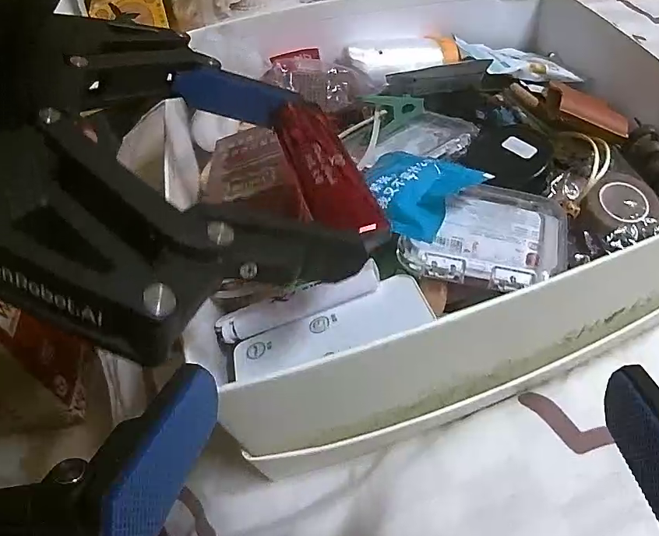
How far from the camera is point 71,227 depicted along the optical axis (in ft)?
0.312

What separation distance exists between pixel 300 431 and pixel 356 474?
6.3 cm

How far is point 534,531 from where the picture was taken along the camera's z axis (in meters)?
0.193

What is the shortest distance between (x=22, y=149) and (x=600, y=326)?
0.245 meters

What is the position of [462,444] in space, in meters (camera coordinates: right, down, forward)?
(0.065, 0.091, 0.228)

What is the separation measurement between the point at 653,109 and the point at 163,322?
32.4cm

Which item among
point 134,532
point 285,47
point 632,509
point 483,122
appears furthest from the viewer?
point 285,47

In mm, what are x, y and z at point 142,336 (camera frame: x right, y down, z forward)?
(-39, 14, 93)

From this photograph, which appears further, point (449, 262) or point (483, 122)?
point (483, 122)

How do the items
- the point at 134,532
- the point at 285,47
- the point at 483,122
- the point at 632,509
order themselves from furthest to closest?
the point at 285,47 > the point at 483,122 > the point at 632,509 > the point at 134,532

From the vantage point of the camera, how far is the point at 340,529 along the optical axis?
0.212m

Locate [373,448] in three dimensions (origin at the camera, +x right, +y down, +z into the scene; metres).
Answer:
(0.019, 0.088, 0.223)

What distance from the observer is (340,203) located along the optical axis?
5.98 inches

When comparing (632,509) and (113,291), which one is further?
(632,509)

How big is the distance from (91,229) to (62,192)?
0.046 ft

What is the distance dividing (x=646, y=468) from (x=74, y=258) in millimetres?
132

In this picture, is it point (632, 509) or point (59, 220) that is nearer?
point (59, 220)

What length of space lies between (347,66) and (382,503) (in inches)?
10.97

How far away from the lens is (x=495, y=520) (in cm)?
20.0

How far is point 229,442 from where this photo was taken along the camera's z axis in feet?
0.831

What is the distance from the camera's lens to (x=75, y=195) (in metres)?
0.109

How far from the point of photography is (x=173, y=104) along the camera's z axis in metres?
0.255

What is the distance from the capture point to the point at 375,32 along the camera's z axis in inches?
13.05
